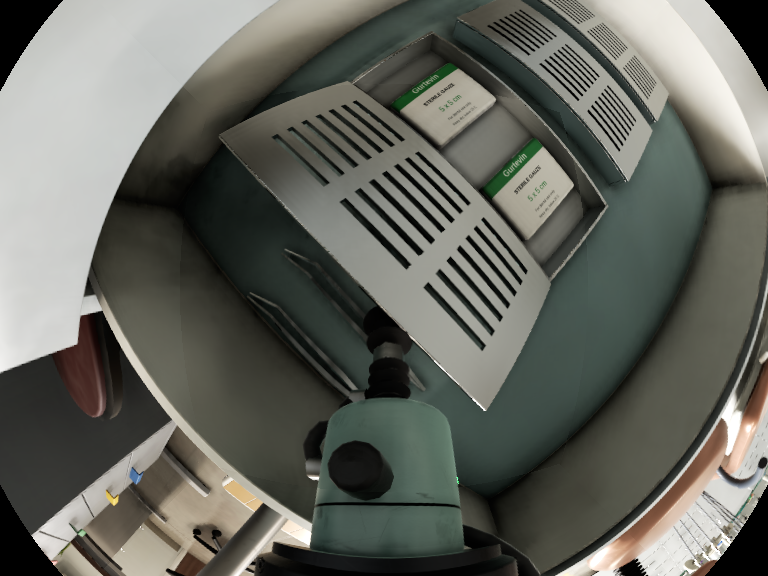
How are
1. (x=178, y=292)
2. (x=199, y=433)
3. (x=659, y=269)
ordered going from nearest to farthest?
(x=199, y=433) → (x=178, y=292) → (x=659, y=269)

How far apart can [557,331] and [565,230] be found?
0.273 ft

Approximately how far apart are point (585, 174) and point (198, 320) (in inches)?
11.33

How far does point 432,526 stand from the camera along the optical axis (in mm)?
38

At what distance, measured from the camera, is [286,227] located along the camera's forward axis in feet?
0.60

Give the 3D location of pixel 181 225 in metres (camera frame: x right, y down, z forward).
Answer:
(-0.181, -0.056, 0.178)

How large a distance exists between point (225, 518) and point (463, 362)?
5.326 feet

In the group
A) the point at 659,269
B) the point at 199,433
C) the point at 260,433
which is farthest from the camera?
the point at 659,269

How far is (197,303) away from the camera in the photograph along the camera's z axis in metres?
0.14

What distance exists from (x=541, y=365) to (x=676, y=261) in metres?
0.23

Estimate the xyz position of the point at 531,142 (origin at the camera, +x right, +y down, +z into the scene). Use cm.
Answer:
(11.1, -10.9, 15.2)

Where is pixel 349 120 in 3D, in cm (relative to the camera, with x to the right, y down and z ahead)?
(-2.0, -9.8, 13.0)

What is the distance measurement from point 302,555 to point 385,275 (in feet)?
0.33

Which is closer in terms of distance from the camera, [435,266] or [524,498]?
[435,266]

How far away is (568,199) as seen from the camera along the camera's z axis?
0.17m

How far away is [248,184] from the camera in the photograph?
0.590ft

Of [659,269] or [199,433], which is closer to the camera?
[199,433]

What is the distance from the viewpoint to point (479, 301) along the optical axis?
0.13m

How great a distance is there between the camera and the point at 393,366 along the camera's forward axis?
0.310 ft

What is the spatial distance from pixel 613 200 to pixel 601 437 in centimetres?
22.8

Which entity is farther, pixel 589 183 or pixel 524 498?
pixel 524 498

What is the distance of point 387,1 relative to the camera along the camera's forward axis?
13.9 cm

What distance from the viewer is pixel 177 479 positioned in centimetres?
78.4
